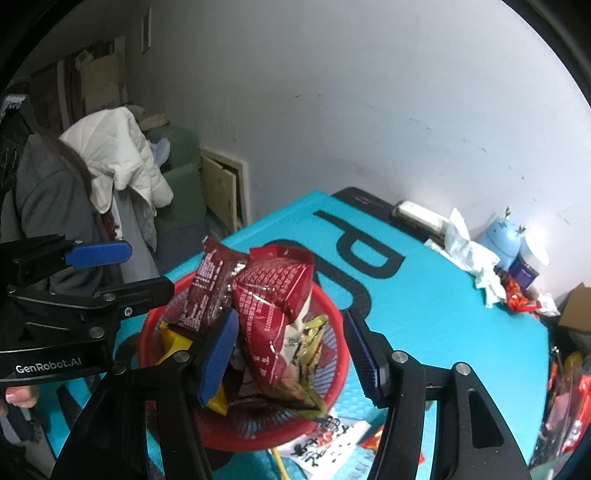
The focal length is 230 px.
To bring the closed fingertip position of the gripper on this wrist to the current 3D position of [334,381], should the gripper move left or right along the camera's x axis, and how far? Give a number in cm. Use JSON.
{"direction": "right", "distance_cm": 3.1}

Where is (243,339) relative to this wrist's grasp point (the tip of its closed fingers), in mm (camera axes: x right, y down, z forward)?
(-32, 20, 10)

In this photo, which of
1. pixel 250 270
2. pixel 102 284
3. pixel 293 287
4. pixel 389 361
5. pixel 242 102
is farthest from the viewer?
pixel 242 102

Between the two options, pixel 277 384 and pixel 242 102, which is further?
pixel 242 102

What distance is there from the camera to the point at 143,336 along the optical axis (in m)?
0.157

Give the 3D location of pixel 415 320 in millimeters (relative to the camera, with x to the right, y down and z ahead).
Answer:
(158, 87, 248)

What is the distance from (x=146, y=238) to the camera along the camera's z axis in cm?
64.4

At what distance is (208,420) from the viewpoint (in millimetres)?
135

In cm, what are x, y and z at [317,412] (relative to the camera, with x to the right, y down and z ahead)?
(1.7, 10.8, 12.5)

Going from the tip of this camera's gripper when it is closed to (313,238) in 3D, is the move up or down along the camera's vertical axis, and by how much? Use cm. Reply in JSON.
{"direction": "up", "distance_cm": 5.8}

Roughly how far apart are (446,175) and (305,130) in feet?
1.222

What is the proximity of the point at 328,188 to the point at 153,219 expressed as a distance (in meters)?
0.544

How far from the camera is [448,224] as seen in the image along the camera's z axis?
0.332 metres

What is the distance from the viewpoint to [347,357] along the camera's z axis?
163 mm

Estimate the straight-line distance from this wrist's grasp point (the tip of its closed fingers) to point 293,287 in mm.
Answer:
17

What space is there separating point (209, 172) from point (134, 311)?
99.0 centimetres

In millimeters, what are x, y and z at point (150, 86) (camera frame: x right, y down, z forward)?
(-1112, -1310, 1171)

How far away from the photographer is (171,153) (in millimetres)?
895

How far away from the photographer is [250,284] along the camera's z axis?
5.62 inches

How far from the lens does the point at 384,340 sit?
0.279ft

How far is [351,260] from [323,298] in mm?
132

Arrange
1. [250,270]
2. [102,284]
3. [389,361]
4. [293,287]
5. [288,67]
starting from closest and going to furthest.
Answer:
[389,361] → [293,287] → [250,270] → [102,284] → [288,67]

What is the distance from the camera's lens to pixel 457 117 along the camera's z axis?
27.7 centimetres

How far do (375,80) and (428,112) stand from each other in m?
0.130

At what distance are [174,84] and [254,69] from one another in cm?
75.8

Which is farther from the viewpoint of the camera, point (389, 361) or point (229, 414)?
point (229, 414)
